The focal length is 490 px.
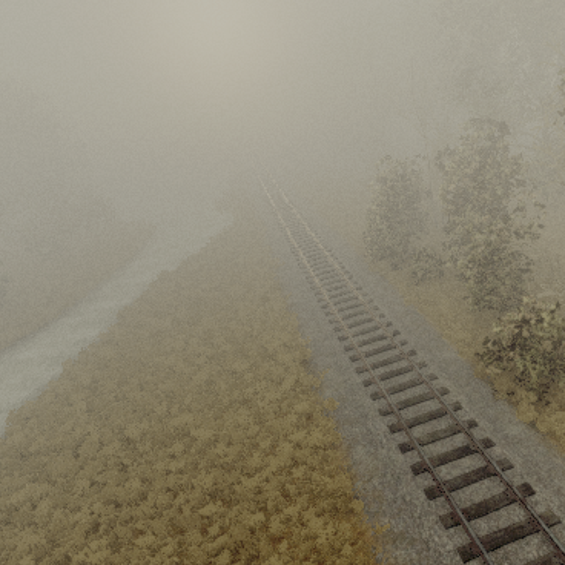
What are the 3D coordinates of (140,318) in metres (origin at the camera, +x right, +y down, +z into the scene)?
(-8.39, 2.37, 31.87)

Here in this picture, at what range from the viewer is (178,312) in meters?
30.8

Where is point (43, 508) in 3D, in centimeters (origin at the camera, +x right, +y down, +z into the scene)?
(-756, 742, 1689)

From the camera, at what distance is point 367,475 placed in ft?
44.9

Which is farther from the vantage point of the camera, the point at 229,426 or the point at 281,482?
the point at 229,426

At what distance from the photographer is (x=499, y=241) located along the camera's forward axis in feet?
60.9

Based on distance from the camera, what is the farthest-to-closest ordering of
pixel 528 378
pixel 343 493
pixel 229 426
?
1. pixel 229 426
2. pixel 528 378
3. pixel 343 493

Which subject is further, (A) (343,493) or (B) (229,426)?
(B) (229,426)

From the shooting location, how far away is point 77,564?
14.5 meters

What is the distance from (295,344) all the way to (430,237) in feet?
47.5

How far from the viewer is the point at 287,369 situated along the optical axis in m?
21.6

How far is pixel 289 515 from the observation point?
45.5ft

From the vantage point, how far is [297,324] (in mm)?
24745

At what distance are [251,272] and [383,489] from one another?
23535 millimetres

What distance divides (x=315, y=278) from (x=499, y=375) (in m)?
14.6

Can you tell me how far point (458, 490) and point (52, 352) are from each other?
2683 cm

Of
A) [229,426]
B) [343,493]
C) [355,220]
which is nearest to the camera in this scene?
[343,493]

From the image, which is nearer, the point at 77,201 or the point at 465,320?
the point at 465,320

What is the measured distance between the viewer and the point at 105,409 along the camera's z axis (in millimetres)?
22458

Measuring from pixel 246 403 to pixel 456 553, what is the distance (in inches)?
444
